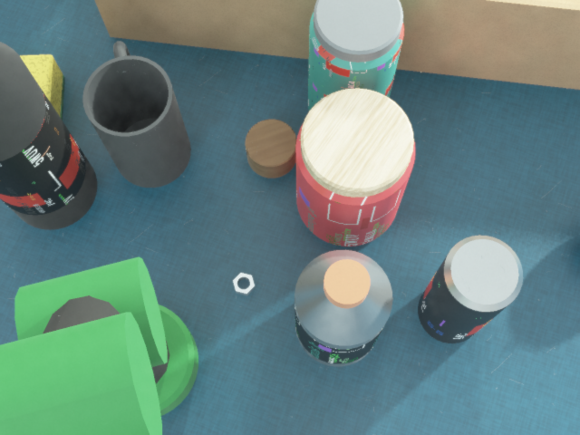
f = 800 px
front-most of the bottle located at (341, 306), the nut located at (240, 278): The bottle
the jar located at (352, 166) camera distance: 56.1 cm
3D dist the bottle located at (341, 306) to the jar located at (352, 166): 10.3 cm
pixel (321, 7) distance from viewpoint: 58.0 cm
depth at pixel (366, 314): 53.9 cm
farther target (pixel (49, 116), pixel (404, 200)): Pixel (404, 200)
camera-to-pixel (341, 239) distance: 65.6 cm
pixel (65, 194) distance from viewpoint: 63.7 cm
